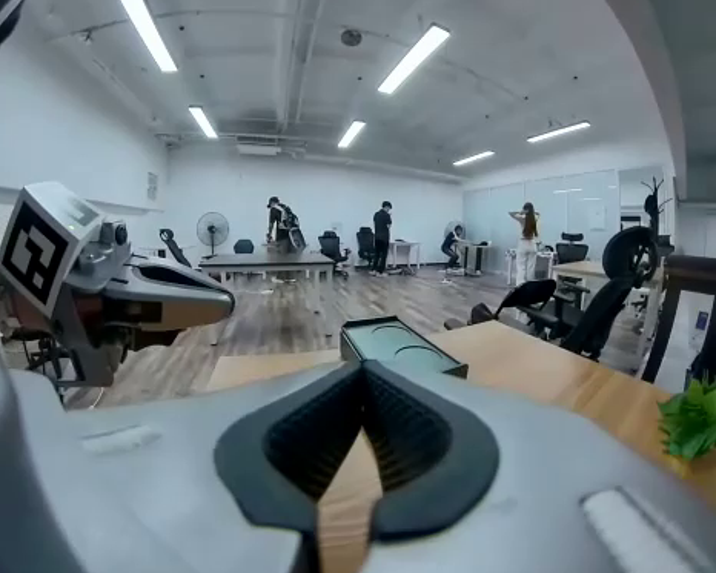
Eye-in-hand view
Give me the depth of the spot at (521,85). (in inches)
102.3

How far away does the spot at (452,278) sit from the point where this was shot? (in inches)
203.0

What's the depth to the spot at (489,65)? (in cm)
230.2

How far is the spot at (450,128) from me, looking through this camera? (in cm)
457.8

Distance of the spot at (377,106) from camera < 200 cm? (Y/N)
N

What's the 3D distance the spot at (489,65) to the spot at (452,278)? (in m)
4.275

